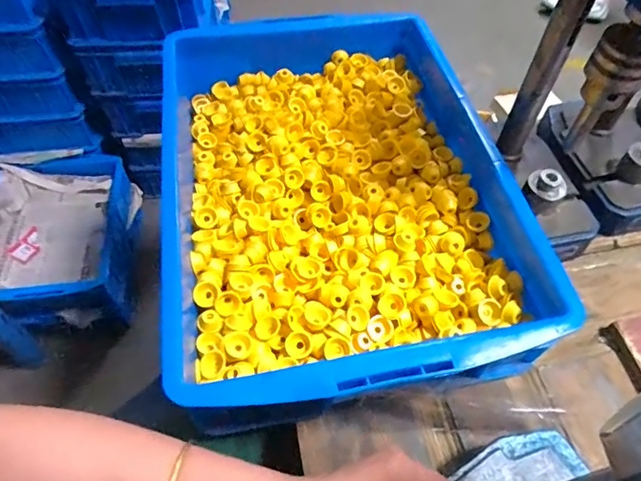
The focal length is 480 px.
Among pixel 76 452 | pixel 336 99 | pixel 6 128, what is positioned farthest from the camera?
pixel 6 128

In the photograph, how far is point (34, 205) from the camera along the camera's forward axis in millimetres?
1072

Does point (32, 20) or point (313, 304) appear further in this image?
point (32, 20)

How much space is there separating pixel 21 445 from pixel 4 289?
74.1 cm

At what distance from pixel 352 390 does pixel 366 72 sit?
444 mm

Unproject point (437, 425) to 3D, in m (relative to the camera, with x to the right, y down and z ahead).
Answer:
(0.114, 0.178, 0.470)

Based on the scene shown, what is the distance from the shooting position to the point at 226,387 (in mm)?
374

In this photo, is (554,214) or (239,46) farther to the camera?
(239,46)

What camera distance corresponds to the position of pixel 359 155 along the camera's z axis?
577mm

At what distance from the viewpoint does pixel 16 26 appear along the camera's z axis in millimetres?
837

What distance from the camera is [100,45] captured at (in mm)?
927

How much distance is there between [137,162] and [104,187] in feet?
0.49

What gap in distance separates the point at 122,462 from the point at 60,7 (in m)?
0.82

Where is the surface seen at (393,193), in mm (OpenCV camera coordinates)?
(86, -55, 553)

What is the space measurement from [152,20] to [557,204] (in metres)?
0.76

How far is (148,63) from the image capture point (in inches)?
38.17

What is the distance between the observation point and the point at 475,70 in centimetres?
142.3

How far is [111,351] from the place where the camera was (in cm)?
108.8

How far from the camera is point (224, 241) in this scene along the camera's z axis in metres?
0.51

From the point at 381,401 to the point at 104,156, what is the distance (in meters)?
0.94

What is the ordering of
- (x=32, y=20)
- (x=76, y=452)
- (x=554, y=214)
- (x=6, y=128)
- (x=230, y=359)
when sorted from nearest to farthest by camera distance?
(x=76, y=452), (x=230, y=359), (x=554, y=214), (x=32, y=20), (x=6, y=128)

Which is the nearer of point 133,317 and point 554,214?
point 554,214

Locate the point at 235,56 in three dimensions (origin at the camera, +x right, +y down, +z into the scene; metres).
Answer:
(-0.114, -0.249, 0.642)
